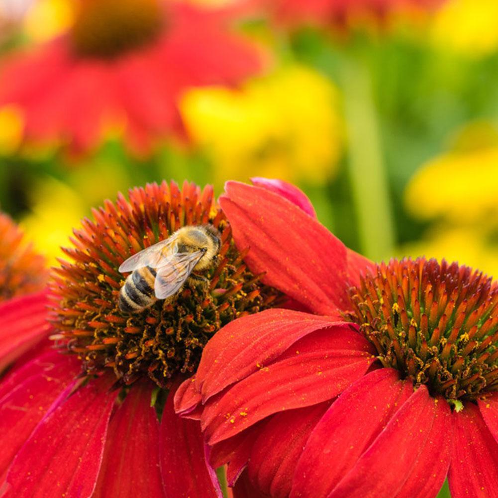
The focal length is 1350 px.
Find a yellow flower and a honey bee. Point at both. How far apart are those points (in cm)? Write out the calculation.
Yellow flower: at (269, 126), depth ≈ 33.6 cm
Honey bee: at (168, 266), depth ≈ 15.5 cm
Gap in the image plane ≈ 3.5 cm
Depth gap = 33.6 - 15.5 = 18.1 cm
Total distance = sqrt(gap in the image plane^2 + depth gap^2) = sqrt(3.5^2 + 18.1^2) = 18.4 cm
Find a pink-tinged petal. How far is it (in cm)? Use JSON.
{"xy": [261, 345], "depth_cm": 14.3}
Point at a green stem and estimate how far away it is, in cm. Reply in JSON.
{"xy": [366, 162], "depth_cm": 32.1}
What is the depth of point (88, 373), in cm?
15.9
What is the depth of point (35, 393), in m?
0.161
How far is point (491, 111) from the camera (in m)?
0.381
